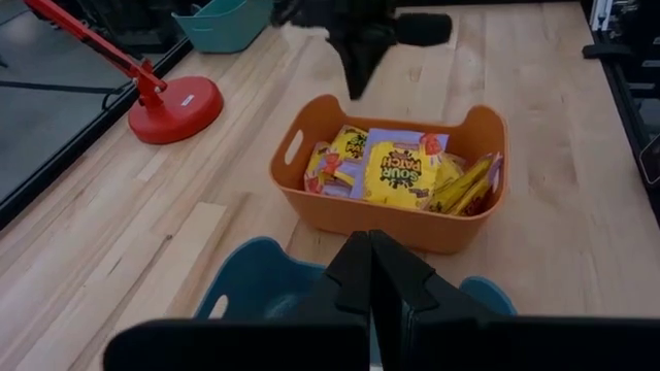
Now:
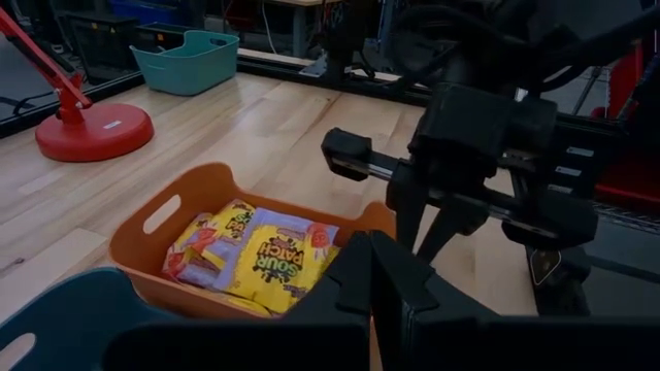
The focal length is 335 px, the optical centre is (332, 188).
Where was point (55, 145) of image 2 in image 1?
[148, 131]
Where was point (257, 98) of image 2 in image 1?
[304, 38]
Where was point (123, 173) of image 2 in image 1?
[213, 145]
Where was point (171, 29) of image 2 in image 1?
out of view
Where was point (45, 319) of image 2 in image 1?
[229, 284]
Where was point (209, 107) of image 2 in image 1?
[263, 59]
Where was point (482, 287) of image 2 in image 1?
[587, 193]
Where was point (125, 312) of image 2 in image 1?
[279, 269]
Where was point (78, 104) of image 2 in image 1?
[157, 89]
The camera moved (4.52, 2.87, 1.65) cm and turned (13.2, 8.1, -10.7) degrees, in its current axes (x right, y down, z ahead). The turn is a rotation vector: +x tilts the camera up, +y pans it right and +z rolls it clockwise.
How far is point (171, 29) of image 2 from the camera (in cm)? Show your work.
Same point in image 1: out of view, so can't triangulate
Depth by eye: about 237.1 cm
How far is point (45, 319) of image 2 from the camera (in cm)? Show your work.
Same point in image 1: (229, 284)
Lens distortion: small
Corrected for the turn = (229, 284) rotated by (-13.2, -8.1, 10.7) degrees = (134, 354)
Parallax in x = 134 - 45 = 89 px
Pixels from centre = 134 - 332 = -198 px
Depth = (focal length * move right - pixels from centre * move ahead) / parallax = (335 * 4.52 - (-198) * 1.65) / 89 = (1514.2 - (-326.7)) / 89 = 1840.9 / 89 = 20.7 cm
